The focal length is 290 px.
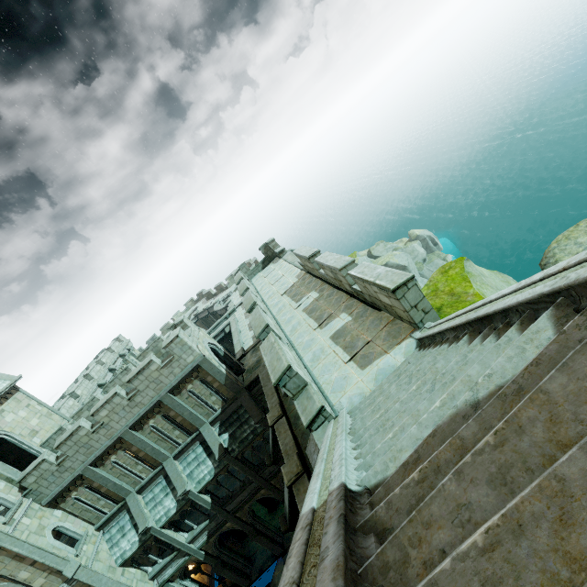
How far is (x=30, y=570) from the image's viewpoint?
15977 millimetres

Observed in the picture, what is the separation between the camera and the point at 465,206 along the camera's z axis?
205 feet

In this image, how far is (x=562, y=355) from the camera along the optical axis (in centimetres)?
183

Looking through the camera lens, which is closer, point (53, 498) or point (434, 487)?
point (434, 487)

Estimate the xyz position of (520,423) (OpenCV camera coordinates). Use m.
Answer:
(1.17, 0.67, 1.51)

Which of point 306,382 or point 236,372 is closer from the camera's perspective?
point 306,382

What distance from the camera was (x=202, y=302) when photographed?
5659 centimetres

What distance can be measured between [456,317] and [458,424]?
11.0 feet

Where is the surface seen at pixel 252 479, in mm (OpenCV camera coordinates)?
(-2707, 12320, 19469)

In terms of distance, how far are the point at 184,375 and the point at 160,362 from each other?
5.45 ft

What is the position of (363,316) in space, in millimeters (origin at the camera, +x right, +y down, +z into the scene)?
(2138, 713, 8945)

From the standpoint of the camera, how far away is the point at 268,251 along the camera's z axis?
72.5 ft

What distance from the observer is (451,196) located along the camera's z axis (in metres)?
70.2

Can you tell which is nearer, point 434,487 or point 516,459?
point 516,459

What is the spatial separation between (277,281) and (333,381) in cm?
1061

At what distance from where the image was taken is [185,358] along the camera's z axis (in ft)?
58.5

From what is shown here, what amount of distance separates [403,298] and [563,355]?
4.84m

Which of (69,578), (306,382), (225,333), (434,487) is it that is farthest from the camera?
(225,333)

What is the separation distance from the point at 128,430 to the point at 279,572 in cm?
1445

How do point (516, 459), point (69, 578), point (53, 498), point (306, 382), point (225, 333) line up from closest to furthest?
point (516, 459) → point (306, 382) → point (69, 578) → point (53, 498) → point (225, 333)

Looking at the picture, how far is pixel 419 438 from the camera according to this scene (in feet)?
8.27

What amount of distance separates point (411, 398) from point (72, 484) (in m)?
23.2

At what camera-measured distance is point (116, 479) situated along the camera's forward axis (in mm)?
18609
